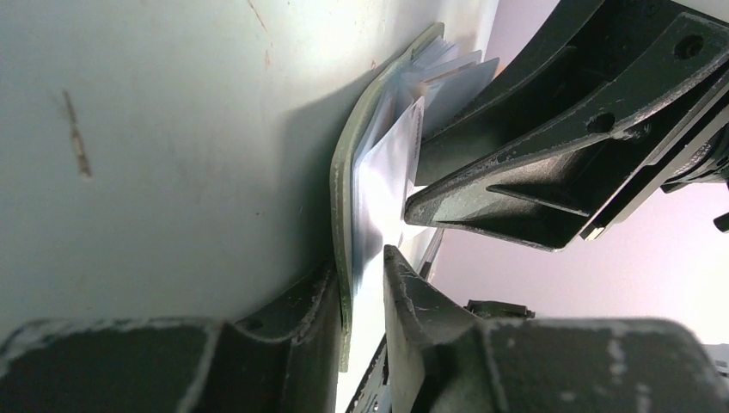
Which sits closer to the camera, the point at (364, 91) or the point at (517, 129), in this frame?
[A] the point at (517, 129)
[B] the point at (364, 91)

B

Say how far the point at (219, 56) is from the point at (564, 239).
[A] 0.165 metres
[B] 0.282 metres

A

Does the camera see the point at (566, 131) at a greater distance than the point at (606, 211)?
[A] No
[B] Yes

A

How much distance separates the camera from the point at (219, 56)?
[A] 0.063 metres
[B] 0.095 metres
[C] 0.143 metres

A

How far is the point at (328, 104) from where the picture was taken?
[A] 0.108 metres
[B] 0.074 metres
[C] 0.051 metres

A

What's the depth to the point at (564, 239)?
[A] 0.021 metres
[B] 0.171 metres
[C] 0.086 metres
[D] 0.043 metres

B

